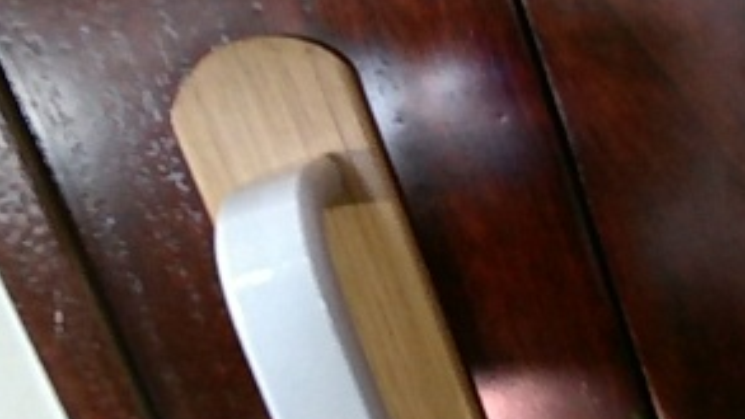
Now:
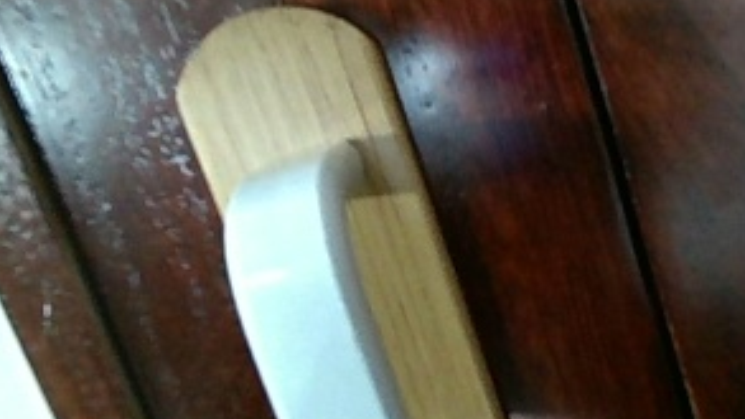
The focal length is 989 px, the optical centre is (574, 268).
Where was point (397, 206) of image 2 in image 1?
[373, 213]
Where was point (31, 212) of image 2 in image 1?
[43, 227]
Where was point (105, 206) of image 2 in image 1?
[109, 221]
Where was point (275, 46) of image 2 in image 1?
[259, 71]
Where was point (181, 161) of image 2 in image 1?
[177, 177]
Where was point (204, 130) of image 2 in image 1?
[197, 149]
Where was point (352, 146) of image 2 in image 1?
[330, 159]
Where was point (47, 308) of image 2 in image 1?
[58, 315]
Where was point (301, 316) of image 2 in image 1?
[284, 310]
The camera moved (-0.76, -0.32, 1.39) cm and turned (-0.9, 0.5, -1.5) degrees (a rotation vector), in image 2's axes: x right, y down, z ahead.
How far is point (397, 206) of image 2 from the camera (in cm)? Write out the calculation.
In image 1: (373, 213)
Lens distortion: small
With the camera's turn undone = (373, 213) rotated by (0.9, -0.5, 1.5) degrees = (366, 192)
Disparity in x = 366 - 397 = -31 px
Pixels from centre = 366 - 574 = -208 px
Depth = (focal length * move right - pixels from centre * move ahead) / disparity = (989 * (-0.76) - (-208) * 1.39) / (-31) = (-751.64 - (-289.12)) / (-31) = -462.52 / (-31) = 14.9 cm
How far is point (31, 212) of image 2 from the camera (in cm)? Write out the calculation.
In image 1: (43, 227)
Lens distortion: small
With the camera's turn undone = (43, 227) rotated by (0.9, -0.5, 1.5) degrees = (33, 197)
Disparity in y = 197 - 212 = -15 px
Pixels from centre = 197 - 268 = -71 px
Depth = (focal length * move down - pixels from centre * move ahead) / disparity = (989 * (-0.32) - (-71) * 1.39) / (-15) = (-316.48 - (-98.69)) / (-15) = -217.79 / (-15) = 14.5 cm
